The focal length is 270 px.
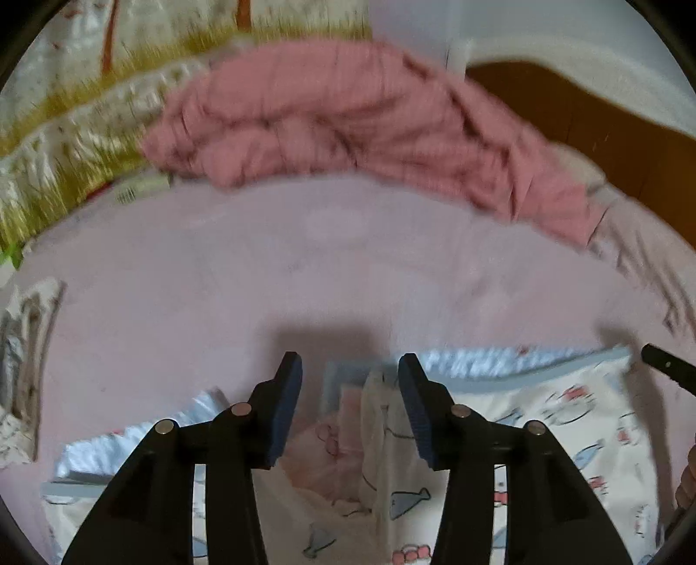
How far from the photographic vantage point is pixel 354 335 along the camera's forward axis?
0.201 metres

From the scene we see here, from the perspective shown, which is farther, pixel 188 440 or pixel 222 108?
pixel 222 108

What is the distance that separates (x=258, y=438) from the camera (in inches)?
2.69

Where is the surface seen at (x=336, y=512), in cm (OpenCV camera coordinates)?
(-0.5, 10.7, 9.6)

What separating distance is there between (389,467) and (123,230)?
0.515 metres

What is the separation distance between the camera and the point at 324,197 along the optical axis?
0.384m

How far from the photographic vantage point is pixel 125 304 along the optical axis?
0.220 metres

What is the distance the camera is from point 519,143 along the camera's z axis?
34.7 cm

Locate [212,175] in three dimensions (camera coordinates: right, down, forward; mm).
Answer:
(-265, -226, 446)

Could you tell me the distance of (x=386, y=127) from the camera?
419 millimetres

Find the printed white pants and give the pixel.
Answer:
[571,438]

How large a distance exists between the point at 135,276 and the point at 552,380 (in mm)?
435

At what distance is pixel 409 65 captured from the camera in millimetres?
432

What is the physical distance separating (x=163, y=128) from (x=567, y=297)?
738mm

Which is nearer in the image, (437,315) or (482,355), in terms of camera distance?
(482,355)

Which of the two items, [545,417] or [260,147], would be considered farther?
[260,147]

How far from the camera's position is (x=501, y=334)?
0.639 feet

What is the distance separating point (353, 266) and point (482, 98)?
1.573 feet
